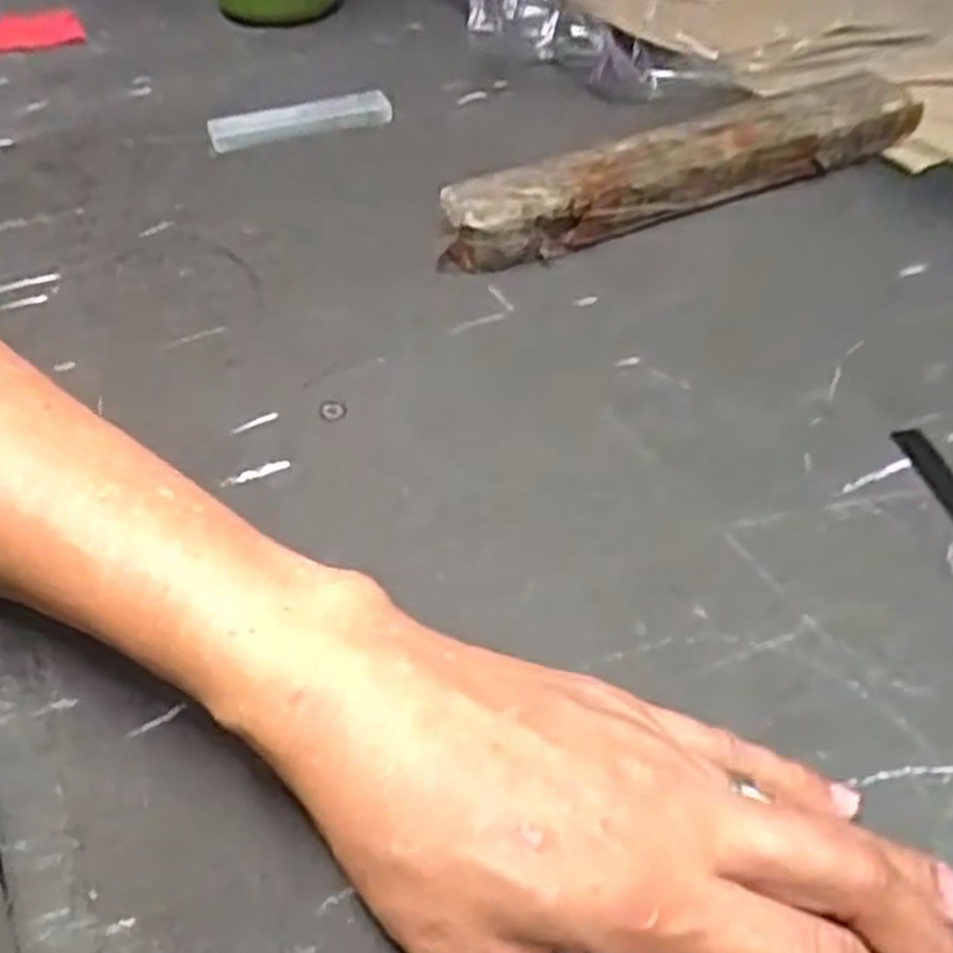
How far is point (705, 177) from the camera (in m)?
0.438
